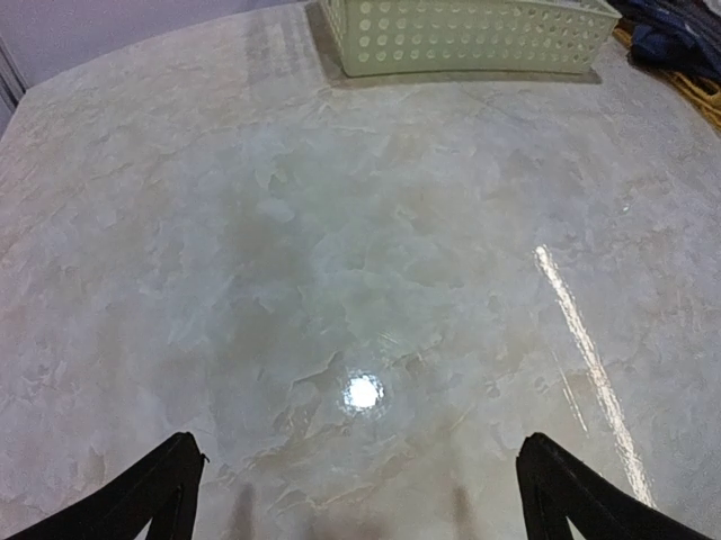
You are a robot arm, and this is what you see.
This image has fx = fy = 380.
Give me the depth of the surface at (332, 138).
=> I'd estimate 267 mm.
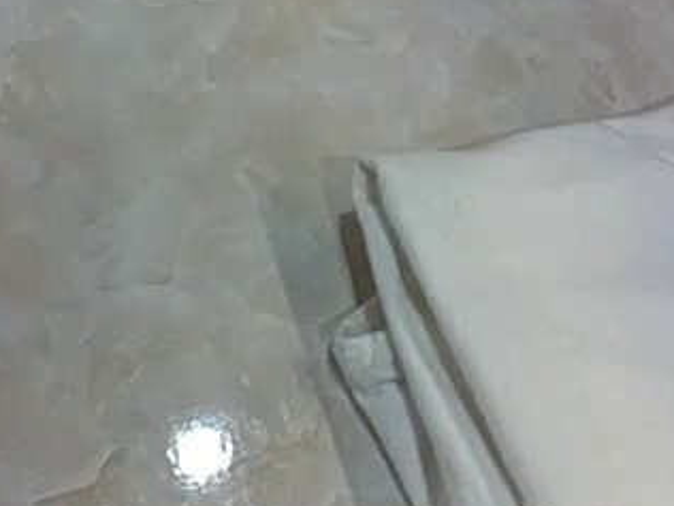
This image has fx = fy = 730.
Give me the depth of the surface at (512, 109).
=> I'd estimate 258 mm.
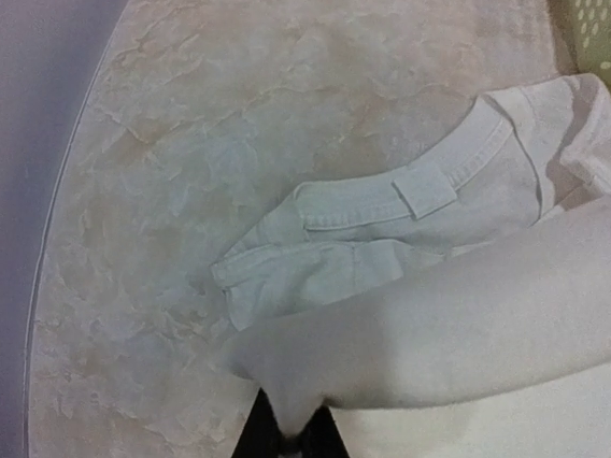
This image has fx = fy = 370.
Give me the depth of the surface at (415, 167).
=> I'd estimate 209 mm.
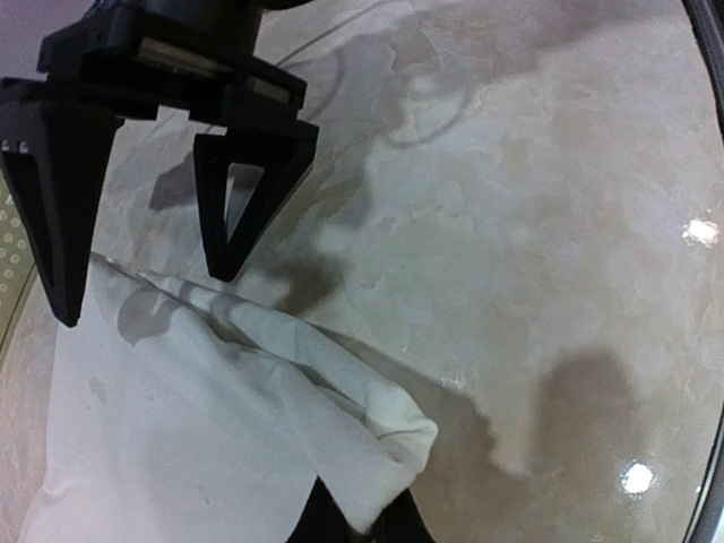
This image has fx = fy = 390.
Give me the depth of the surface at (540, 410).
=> I'd estimate 129 mm.
